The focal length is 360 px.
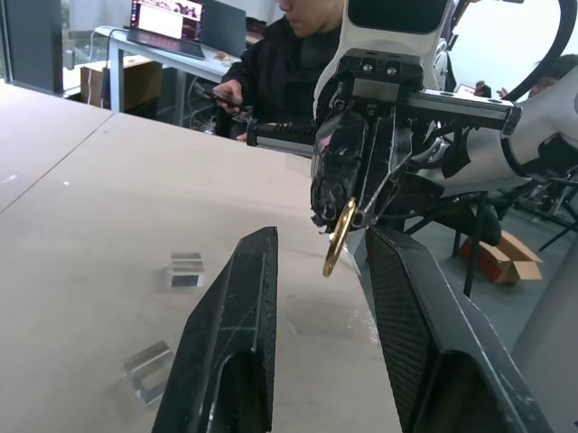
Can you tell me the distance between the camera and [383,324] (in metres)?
0.079

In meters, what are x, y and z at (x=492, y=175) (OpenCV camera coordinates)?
(0.172, -0.036, 0.303)

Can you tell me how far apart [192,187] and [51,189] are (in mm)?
162

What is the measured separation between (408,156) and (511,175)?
0.729 ft

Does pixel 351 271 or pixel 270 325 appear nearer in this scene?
pixel 270 325

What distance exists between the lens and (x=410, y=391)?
2.55 inches

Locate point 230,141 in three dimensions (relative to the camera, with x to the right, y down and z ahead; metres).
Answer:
(-0.111, -0.144, 0.671)

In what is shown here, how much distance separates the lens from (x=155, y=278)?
325 mm

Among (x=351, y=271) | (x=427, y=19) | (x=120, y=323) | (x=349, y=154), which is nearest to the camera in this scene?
(x=349, y=154)

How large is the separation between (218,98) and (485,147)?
0.814m

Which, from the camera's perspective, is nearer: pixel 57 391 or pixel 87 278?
pixel 57 391

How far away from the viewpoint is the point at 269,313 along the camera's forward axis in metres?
0.067

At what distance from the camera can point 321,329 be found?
0.330 m

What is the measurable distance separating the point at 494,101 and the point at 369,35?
0.200ft

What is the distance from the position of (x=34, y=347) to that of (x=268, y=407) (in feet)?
0.823

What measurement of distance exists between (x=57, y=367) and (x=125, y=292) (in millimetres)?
78

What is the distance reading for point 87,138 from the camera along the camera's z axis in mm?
516

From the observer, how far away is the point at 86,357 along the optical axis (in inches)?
9.65

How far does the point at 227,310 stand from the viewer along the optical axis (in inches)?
2.46

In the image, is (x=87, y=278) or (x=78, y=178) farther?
(x=78, y=178)

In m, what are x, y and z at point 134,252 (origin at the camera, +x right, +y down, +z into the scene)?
(-0.151, 0.034, 0.345)

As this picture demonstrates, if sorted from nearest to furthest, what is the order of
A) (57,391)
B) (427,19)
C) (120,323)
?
(427,19) → (57,391) → (120,323)

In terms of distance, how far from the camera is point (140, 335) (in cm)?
27.3
